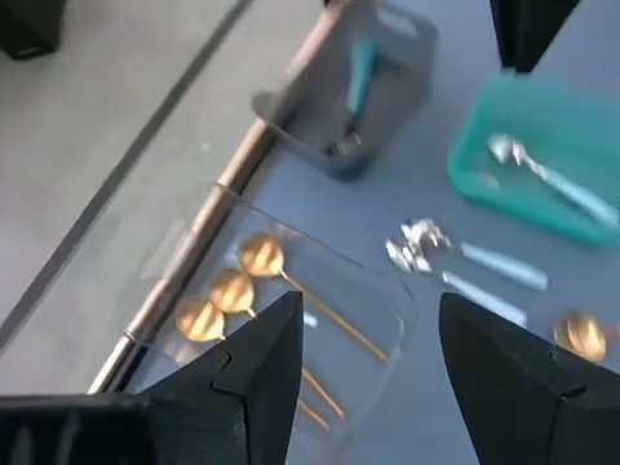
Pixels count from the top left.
Would the gripper have to move left or right to meet the gold spoon at pixel 260,251? Left
Looking down the gripper's axis, how far ahead of the tips is the gold spoon at pixel 260,251? 344 millimetres
